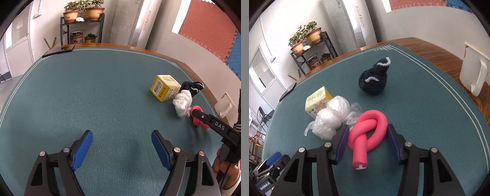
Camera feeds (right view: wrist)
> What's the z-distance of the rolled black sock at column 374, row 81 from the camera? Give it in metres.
0.150
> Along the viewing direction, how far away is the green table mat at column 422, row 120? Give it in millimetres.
118
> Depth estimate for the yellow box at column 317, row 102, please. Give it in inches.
5.7
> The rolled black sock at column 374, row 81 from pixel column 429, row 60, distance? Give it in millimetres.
209
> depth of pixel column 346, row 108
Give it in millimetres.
137
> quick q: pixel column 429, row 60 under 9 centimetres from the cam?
No.
